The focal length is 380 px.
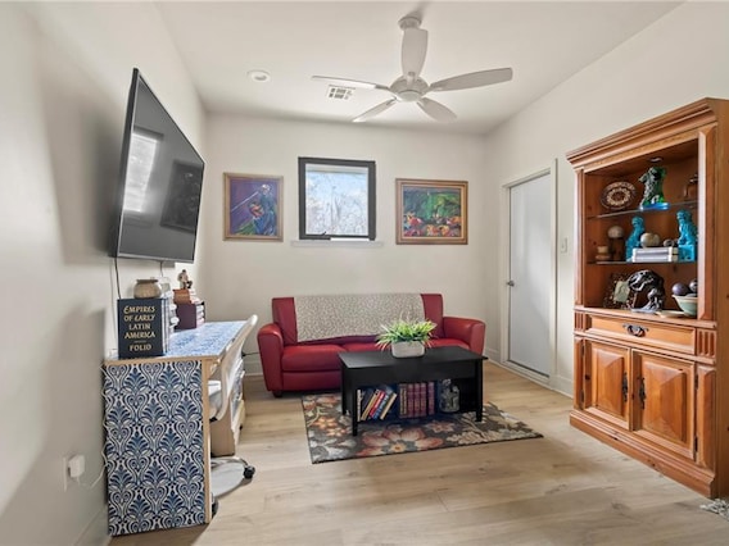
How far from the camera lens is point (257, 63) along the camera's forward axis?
3027 millimetres

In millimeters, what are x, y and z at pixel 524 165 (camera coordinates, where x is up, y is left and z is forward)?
(1123, -1676, 3981)

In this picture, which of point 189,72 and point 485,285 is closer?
point 189,72

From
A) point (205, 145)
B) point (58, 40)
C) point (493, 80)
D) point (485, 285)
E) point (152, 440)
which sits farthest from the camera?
point (485, 285)

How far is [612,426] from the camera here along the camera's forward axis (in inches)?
94.6

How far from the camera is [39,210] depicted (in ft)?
4.04

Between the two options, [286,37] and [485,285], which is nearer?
[286,37]

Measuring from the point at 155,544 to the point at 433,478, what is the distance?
4.34 feet

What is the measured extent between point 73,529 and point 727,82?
379 cm

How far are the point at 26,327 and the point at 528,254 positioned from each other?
4007mm

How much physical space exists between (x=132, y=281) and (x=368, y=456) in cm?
167

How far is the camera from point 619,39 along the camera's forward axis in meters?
2.75

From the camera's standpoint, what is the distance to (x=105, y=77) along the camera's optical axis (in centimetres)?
171

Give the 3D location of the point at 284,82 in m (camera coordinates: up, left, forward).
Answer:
(1.66, 0.70, 3.32)

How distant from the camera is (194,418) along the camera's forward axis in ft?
5.42

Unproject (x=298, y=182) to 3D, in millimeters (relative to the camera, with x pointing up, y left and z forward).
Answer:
(995, 727, 4186)

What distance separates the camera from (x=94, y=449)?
1545mm

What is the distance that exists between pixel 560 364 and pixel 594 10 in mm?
2753

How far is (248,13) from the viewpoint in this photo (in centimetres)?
242

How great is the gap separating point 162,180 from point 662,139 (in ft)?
8.85

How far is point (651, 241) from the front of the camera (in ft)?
7.77

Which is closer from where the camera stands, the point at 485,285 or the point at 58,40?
the point at 58,40

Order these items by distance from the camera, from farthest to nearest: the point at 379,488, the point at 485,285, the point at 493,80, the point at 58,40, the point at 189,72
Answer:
the point at 485,285, the point at 189,72, the point at 493,80, the point at 379,488, the point at 58,40
